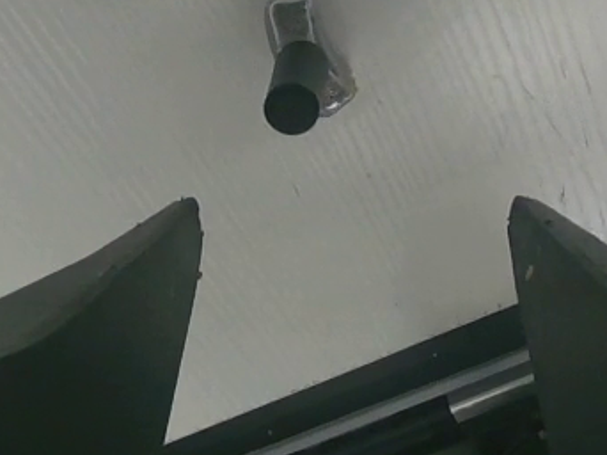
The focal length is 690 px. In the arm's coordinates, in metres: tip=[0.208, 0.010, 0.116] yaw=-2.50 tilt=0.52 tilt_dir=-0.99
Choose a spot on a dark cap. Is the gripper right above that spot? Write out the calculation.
Dark cap: at (302, 61)
Spot straight below the gripper: (348, 80)
Offset right in the image ≈ -0.014 m
Offset up in the image ≈ 0.020 m
Image right, in the arm's axes = (cos(yaw), sin(yaw)) = (cos(-2.50), sin(-2.50)) = (-0.801, -0.598)
Image up, in the arm's axes = (-sin(yaw), cos(yaw)) = (0.598, -0.801)
Move = offset right × image right + offset up × image up = -0.014 × (-0.801, -0.598) + 0.020 × (0.598, -0.801) = (0.023, -0.008) m
Goal = tip + move = (0.208, 0.010) + (0.023, -0.008) = (0.231, 0.002) m
Distance to move = √(0.023² + (-0.008)²) = 0.024 m
Lined up (within 0.02 m)? 0.024 ≥ 0.02, so no
